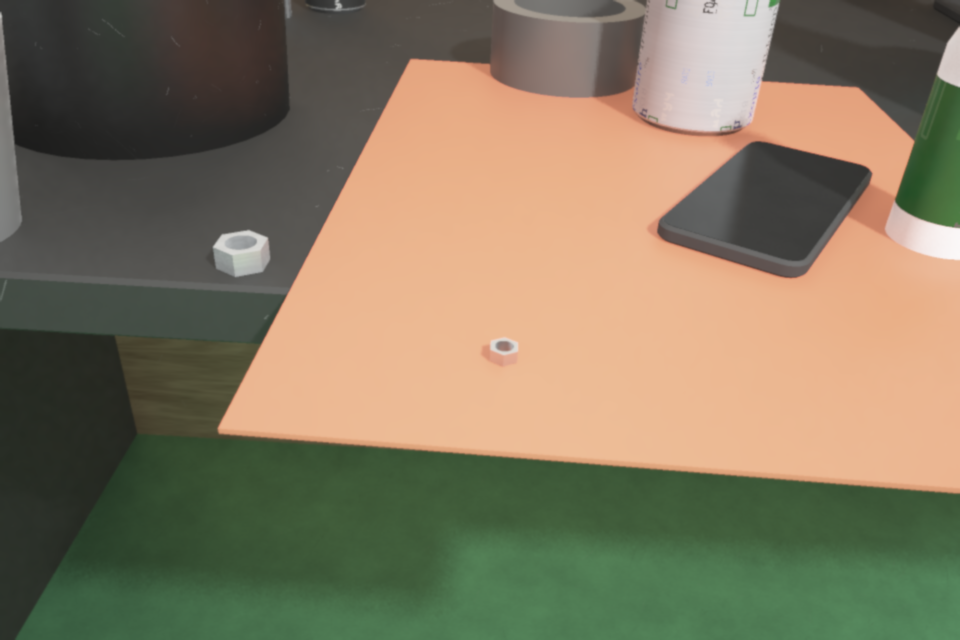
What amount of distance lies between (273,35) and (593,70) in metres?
0.204

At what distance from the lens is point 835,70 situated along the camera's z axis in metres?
0.641

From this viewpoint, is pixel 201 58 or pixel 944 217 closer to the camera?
pixel 944 217

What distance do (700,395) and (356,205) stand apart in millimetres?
192

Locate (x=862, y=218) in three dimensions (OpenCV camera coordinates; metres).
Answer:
(0.187, -0.050, 0.406)

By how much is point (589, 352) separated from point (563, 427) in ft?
0.145

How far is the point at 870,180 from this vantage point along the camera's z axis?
0.438 meters

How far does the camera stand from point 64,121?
420 mm

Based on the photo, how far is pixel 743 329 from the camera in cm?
31.6

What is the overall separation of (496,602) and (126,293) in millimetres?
819

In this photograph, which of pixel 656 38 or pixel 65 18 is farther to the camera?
pixel 656 38

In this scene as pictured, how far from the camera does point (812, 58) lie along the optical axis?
0.669m

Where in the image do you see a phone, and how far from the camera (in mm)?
[768, 208], 391 mm

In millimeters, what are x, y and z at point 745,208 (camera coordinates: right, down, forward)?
(125, -52, 390)

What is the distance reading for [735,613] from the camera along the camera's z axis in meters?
1.049

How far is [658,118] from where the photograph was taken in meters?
0.497

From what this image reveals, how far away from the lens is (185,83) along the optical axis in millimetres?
423

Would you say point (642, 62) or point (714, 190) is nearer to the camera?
point (714, 190)
